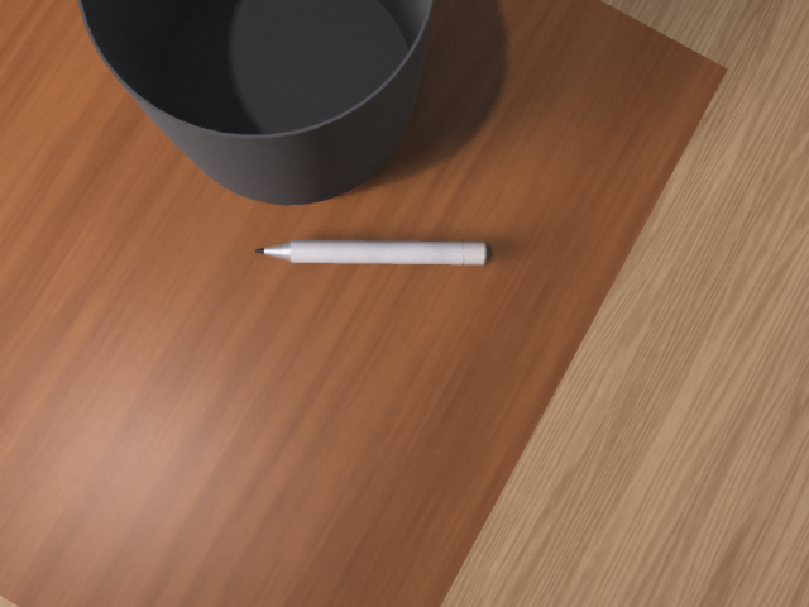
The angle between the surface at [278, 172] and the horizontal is 89°.
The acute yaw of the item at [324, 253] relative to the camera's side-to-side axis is 0°.
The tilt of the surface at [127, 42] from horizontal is 88°.
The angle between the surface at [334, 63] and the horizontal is 0°.
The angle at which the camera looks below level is 82°.
